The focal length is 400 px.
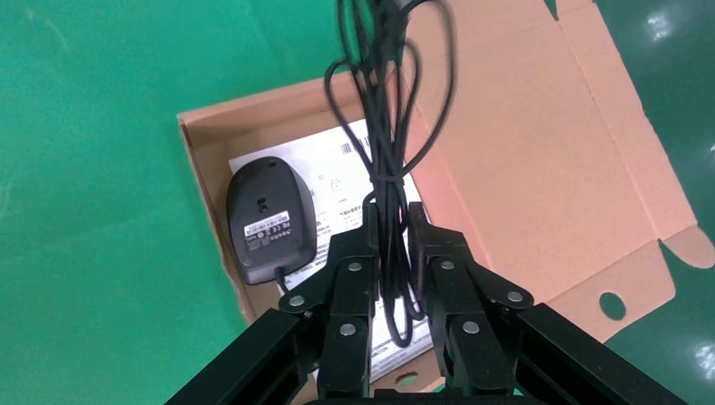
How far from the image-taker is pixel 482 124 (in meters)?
0.342

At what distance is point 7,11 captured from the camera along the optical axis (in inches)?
12.14

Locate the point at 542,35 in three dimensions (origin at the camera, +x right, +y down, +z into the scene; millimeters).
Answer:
(181, -163, 383)

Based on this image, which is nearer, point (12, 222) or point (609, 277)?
point (12, 222)

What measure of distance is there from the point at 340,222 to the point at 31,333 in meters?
0.224

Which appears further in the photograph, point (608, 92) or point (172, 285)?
point (608, 92)

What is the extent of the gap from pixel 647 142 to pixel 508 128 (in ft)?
0.567

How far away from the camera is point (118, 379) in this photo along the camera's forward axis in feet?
0.883

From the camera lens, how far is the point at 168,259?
0.974 ft

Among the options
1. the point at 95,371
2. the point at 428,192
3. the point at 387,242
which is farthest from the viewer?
the point at 428,192

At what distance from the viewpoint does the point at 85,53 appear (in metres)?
0.317

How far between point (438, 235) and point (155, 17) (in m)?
0.332

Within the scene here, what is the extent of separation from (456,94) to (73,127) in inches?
11.92

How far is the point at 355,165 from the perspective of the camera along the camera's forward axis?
352 mm

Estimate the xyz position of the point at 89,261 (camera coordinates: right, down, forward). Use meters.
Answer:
(-0.189, 0.042, 0.282)

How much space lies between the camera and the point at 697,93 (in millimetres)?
515

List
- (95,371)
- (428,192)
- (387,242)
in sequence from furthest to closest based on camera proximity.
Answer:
1. (428,192)
2. (95,371)
3. (387,242)

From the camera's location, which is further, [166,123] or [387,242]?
[166,123]

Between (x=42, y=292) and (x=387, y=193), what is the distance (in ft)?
0.870

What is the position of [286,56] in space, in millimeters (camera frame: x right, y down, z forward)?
(-65, -132, 365)

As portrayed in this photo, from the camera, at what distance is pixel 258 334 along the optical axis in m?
0.088

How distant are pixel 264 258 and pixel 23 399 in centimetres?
17.2

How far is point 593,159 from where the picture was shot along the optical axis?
0.367 metres
